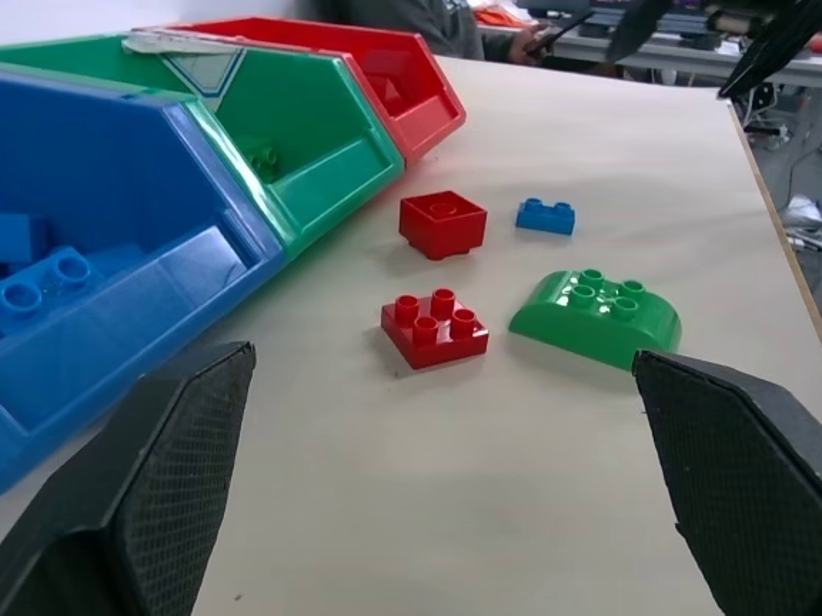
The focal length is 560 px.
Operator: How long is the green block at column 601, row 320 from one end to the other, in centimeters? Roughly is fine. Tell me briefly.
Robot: Probably 6 cm.
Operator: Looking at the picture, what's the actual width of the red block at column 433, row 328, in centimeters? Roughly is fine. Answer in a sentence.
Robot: That'd be about 3 cm.
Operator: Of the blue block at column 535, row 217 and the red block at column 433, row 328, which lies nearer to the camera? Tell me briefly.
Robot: The red block, by the look of it.
